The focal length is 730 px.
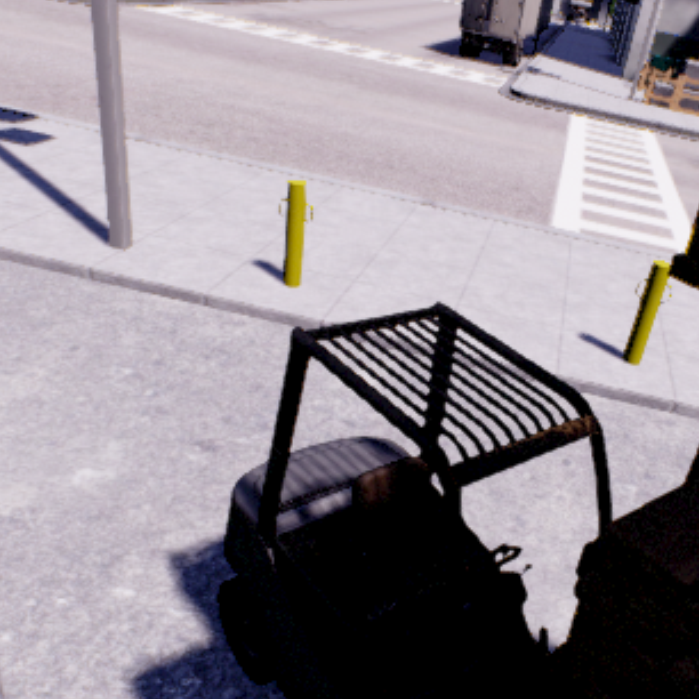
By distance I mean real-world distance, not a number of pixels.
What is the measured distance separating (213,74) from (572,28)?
2294 inches

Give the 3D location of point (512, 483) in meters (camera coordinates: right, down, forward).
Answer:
(1.42, 1.15, 6.05)

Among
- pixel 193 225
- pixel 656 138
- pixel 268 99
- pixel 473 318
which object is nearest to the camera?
pixel 473 318

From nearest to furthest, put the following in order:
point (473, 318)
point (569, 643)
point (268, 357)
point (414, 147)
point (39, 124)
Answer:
point (569, 643) < point (268, 357) < point (473, 318) < point (39, 124) < point (414, 147)

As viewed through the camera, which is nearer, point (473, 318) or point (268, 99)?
point (473, 318)

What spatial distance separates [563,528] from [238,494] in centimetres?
291

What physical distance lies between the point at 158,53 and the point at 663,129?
53.5 feet

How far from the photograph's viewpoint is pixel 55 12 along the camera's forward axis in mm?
26817

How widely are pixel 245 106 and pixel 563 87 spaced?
1584 centimetres

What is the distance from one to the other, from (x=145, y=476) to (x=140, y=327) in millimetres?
2452

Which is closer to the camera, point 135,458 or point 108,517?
point 108,517

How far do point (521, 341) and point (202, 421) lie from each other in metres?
3.68

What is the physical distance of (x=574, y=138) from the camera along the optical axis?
2127 cm

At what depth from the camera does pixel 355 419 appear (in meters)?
6.73

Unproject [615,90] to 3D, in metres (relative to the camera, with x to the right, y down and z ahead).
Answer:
(11.71, -11.25, 31.21)

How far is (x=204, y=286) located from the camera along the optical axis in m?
8.58

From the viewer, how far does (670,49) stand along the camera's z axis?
34557 millimetres

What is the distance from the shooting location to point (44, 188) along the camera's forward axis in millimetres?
10800

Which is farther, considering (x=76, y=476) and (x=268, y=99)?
(x=268, y=99)

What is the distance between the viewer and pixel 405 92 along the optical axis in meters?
23.7

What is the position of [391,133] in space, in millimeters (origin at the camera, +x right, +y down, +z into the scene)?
(1175, -5145, 18167)

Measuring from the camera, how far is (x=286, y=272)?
8769 mm

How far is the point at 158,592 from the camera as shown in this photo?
479 centimetres
